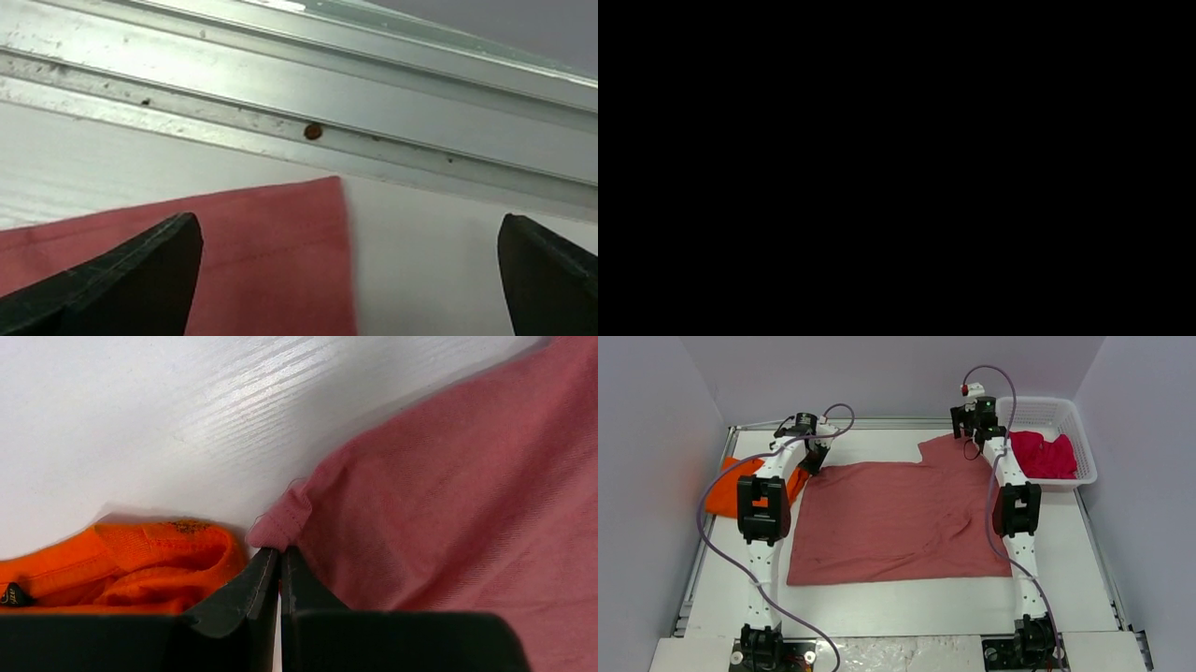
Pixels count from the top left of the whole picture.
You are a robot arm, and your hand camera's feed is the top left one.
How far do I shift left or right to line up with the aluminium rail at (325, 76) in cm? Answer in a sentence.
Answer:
With respect to the gripper tips, the lateral displacement of the aluminium rail at (325, 76) is 0.9 cm left.
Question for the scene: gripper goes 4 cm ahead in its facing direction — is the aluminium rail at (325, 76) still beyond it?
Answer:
yes
